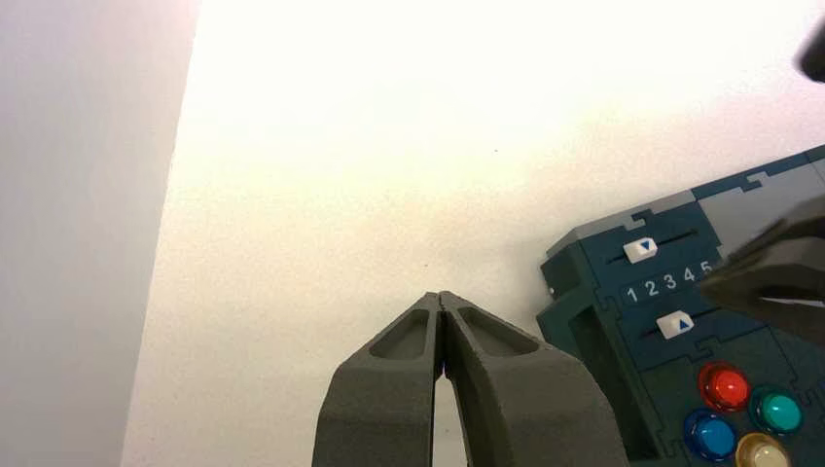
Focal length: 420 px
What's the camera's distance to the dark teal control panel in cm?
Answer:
28.5
